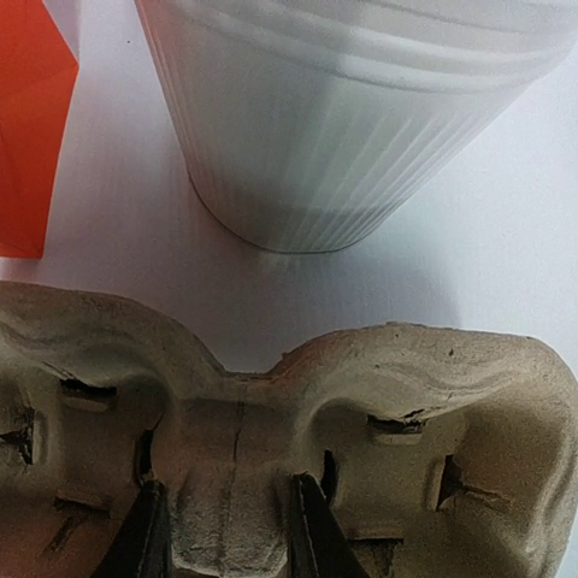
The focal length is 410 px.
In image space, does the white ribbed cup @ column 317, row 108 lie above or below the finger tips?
In the 2D image, the white ribbed cup @ column 317, row 108 is above the finger tips.

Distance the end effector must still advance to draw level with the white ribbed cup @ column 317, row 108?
About 1.2 centimetres along the axis.

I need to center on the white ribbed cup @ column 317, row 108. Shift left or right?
It's right for the white ribbed cup @ column 317, row 108.

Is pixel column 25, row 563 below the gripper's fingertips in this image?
Yes.

